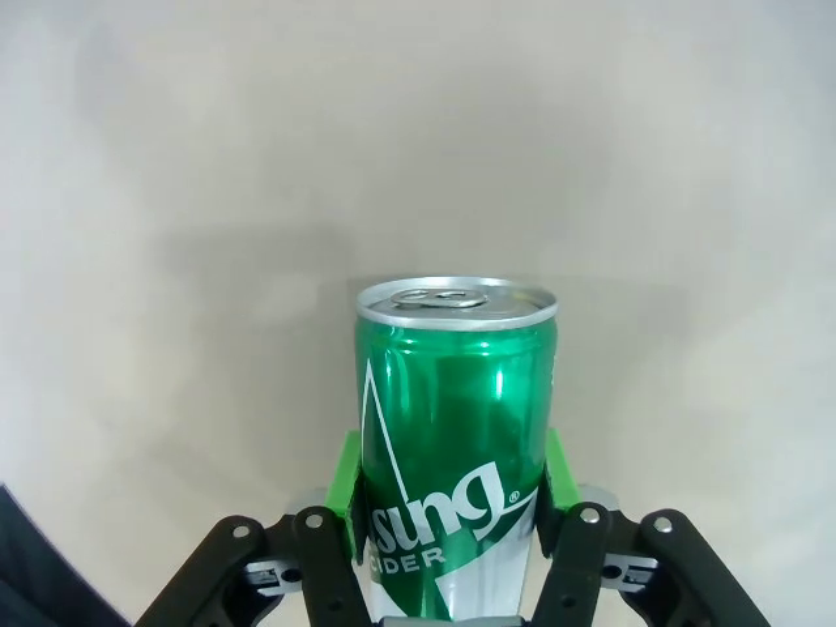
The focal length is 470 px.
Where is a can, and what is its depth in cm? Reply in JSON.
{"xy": [453, 349], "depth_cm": 10.1}
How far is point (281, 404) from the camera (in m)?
0.185
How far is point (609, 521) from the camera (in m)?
0.094
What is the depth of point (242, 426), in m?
0.190
